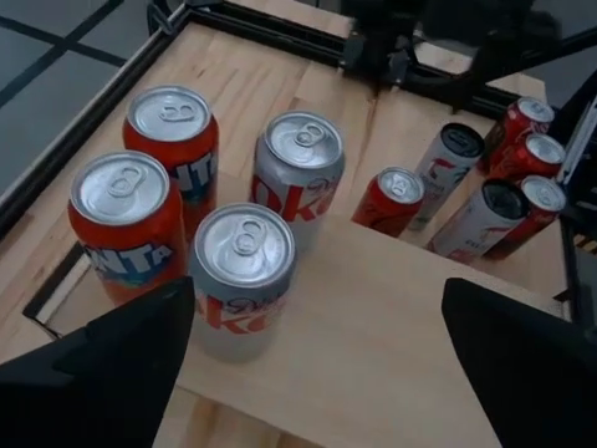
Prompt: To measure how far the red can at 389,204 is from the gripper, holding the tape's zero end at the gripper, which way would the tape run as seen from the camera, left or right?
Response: Right.

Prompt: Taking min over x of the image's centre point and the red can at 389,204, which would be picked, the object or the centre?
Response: The centre.

